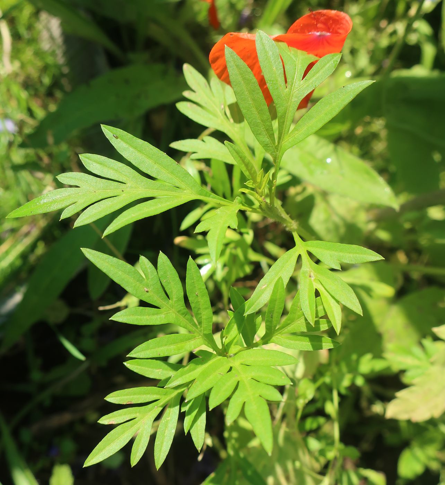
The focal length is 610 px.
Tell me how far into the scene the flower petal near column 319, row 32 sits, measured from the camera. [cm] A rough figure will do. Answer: 27 centimetres
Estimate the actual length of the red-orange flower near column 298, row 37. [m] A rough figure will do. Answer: 0.06 metres
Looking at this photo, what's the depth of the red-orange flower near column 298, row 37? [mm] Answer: 260 millimetres
